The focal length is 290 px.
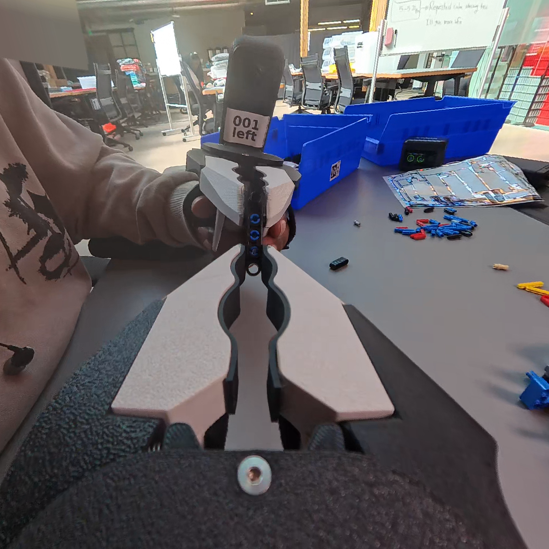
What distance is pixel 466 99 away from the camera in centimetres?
73.1

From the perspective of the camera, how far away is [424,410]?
0.066 metres

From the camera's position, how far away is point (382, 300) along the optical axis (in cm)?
28.9

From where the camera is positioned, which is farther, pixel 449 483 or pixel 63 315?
pixel 63 315

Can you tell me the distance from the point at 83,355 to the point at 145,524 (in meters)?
0.249

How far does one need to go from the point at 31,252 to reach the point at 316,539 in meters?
0.302

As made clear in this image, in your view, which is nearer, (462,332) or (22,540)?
(22,540)

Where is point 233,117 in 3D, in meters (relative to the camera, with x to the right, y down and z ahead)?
(-0.037, -0.141, 0.255)

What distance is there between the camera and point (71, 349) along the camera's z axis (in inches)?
9.72

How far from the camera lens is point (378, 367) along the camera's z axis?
0.247 feet

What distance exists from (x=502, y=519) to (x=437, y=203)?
0.497 metres

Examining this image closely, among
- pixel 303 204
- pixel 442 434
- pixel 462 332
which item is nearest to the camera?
pixel 442 434

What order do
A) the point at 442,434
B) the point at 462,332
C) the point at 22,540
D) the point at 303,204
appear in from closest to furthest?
the point at 22,540 → the point at 442,434 → the point at 462,332 → the point at 303,204

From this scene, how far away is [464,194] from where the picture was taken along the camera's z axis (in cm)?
48.8

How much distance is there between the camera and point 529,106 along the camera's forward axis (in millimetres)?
4135

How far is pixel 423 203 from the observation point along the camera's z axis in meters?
0.472

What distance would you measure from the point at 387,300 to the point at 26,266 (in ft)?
1.073

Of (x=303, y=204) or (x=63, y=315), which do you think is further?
(x=303, y=204)

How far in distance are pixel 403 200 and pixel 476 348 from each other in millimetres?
314

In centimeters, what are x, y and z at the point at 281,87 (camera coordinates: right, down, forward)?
(11.5, -325.6, 499.9)

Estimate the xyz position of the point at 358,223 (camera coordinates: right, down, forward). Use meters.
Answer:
(0.120, -0.074, 0.420)

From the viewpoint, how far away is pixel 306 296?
0.327 feet
